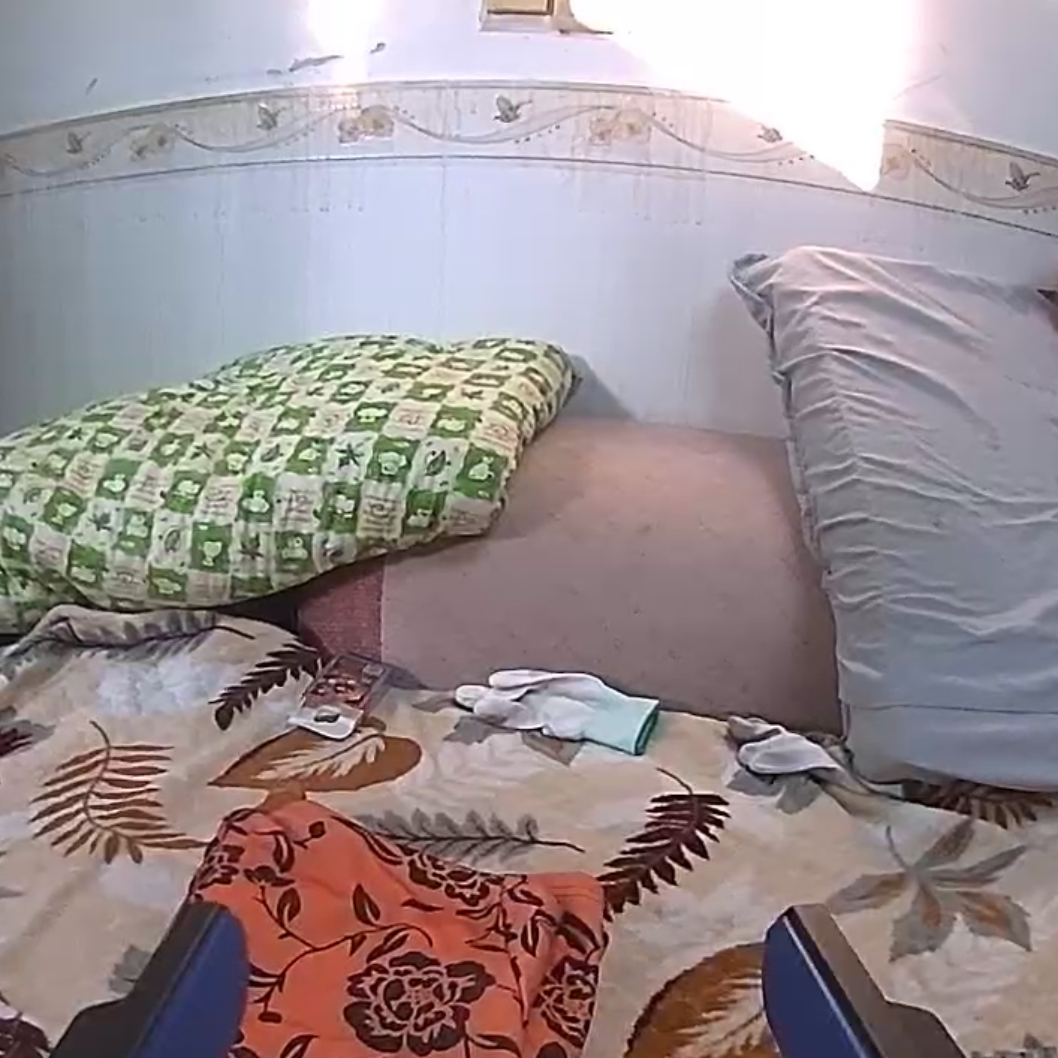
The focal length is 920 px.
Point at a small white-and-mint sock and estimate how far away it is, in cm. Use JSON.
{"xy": [572, 705], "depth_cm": 79.7}
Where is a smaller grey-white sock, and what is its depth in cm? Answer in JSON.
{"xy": [784, 750], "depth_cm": 72.7}
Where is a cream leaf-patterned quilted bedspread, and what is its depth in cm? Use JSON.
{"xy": [931, 900], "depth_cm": 60.0}
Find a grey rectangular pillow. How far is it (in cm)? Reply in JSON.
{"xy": [976, 526], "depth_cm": 69.1}
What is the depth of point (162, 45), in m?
0.937
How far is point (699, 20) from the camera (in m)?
0.831
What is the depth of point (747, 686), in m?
0.805
